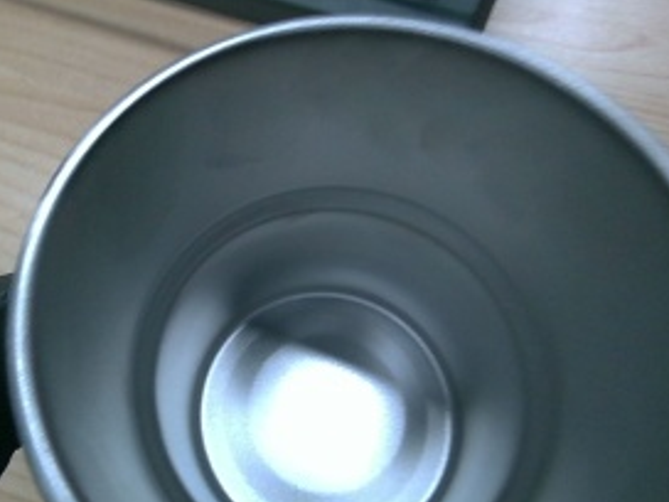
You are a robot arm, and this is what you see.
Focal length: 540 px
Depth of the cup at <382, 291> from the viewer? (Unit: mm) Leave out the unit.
124
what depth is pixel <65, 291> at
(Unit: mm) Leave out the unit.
60
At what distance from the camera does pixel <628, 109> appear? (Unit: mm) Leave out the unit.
184
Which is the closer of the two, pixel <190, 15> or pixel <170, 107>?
pixel <170, 107>
